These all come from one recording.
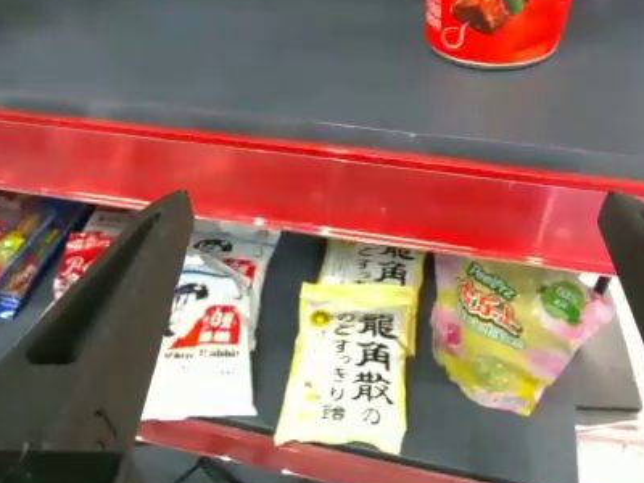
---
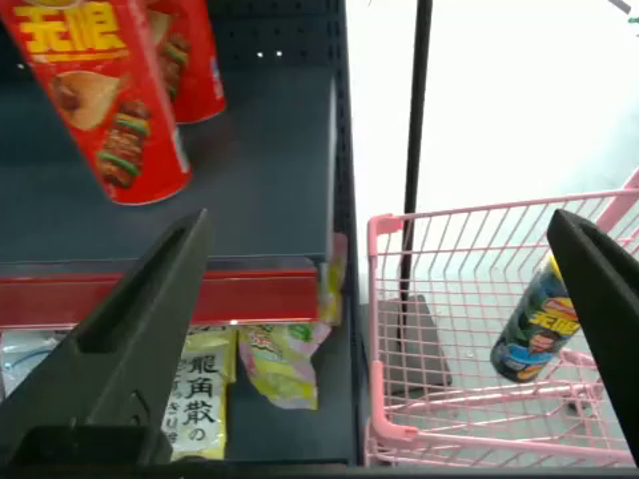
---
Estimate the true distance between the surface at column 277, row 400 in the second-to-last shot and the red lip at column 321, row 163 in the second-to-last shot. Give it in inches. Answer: 15.5 in
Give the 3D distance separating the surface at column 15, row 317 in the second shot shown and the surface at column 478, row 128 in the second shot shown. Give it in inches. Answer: 79.4 in
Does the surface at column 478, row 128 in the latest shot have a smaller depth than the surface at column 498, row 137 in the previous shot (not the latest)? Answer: no
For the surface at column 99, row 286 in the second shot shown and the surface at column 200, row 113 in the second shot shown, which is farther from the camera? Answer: the surface at column 200, row 113 in the second shot shown
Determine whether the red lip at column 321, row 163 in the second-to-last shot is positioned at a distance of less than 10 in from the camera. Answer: yes
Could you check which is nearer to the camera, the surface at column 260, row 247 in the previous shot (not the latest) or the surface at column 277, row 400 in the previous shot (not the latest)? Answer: the surface at column 277, row 400 in the previous shot (not the latest)
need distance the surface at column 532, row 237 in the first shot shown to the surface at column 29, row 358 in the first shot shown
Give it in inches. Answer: 6.9 in
